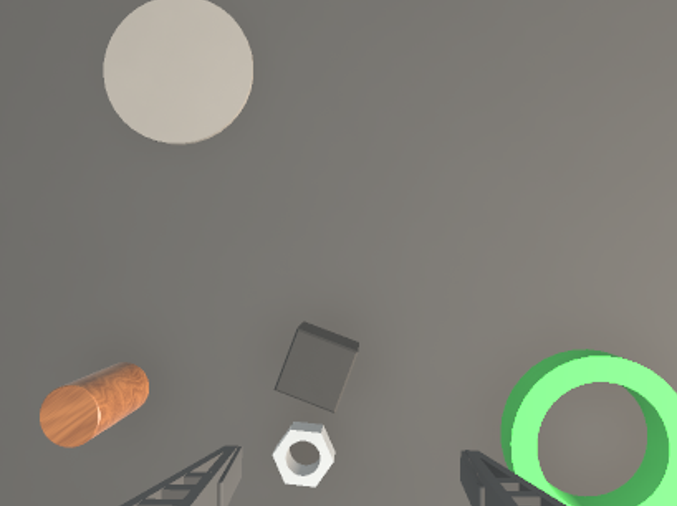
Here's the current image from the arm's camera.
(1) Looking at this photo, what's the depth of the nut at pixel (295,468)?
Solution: 32.9 cm
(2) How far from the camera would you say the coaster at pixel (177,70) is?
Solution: 34.3 cm
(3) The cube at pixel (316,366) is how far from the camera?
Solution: 30.2 cm
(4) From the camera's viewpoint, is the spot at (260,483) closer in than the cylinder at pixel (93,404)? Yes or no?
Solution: No
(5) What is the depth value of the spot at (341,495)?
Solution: 33.8 cm
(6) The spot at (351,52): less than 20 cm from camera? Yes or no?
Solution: No
